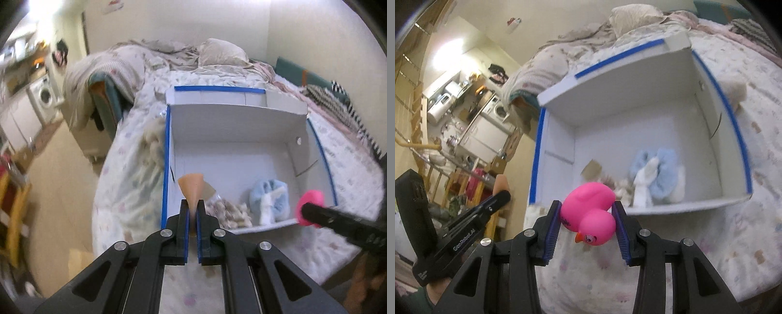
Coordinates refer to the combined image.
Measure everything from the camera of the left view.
depth diff the point at (250, 150) - the pink rubber duck at (315, 197) ... 249mm
camera range to the point at (309, 140) ... 278mm
the pillow at (222, 53) or the light-blue soft toy at (269, 195) farther away ... the pillow
shallower of the point at (178, 60) and the peach soft sponge at (191, 188) ... the peach soft sponge at (191, 188)
distance from camera to the point at (127, 75) ... 478mm
how much farther the point at (188, 68) is than the point at (217, 133) ... 664mm
the point at (158, 220) z distance from camera ... 284mm
